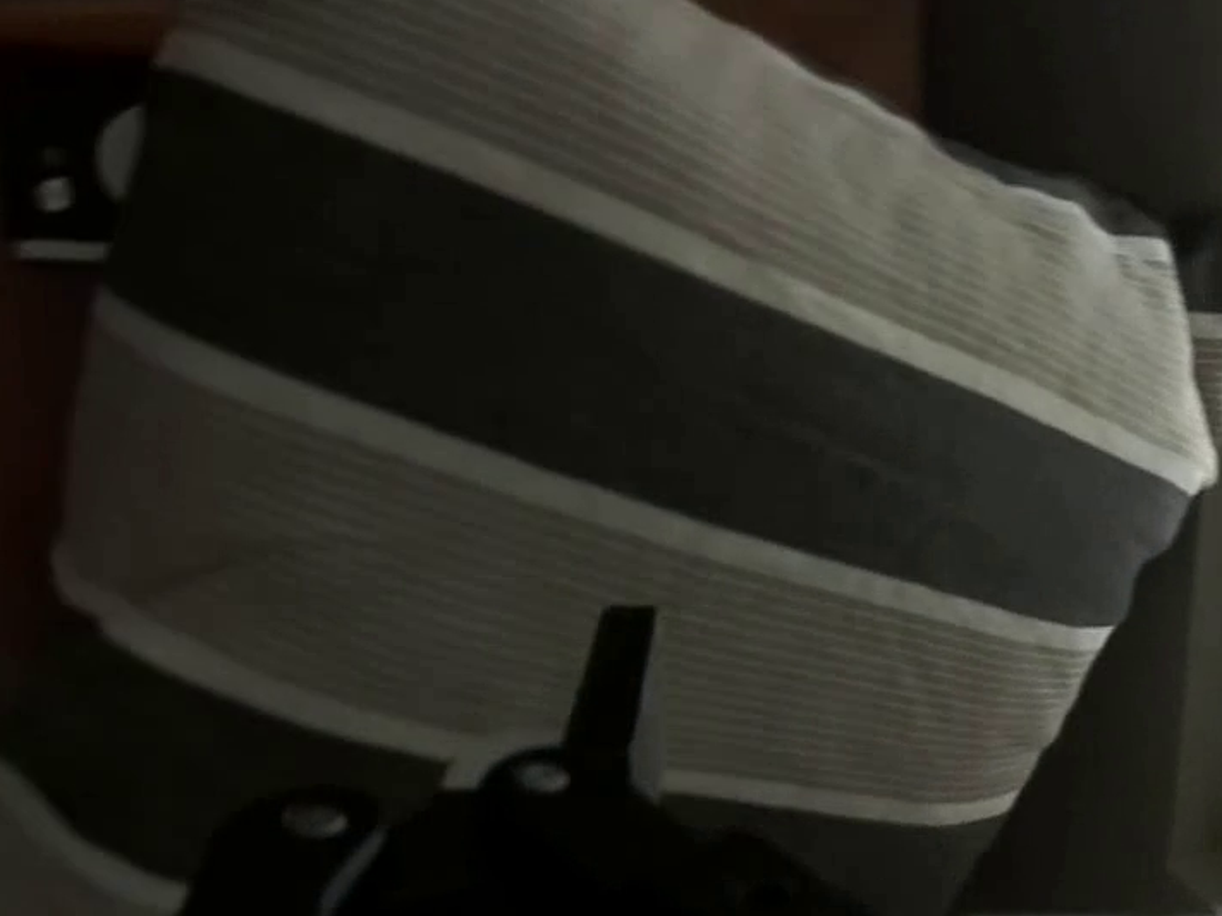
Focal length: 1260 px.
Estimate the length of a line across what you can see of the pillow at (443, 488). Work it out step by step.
Real span ≈ 34.0 cm
Edges: (83, 374), (1078, 691)
Span in pixels = √((1078 − 83)² + (691 − 374)²) = 1044 px
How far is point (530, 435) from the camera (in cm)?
35.7
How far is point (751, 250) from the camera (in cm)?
36.3
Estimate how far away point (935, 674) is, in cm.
43.1
